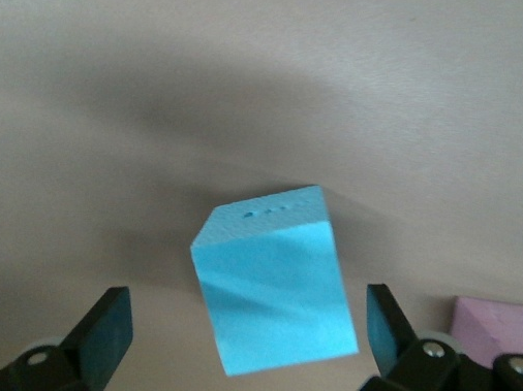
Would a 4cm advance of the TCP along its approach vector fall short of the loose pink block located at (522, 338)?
No
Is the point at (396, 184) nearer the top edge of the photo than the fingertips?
Yes
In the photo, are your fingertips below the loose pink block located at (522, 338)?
No
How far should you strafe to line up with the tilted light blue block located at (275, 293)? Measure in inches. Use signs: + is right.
+0.4
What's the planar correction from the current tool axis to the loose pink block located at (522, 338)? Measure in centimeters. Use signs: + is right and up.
+12.9, -3.6
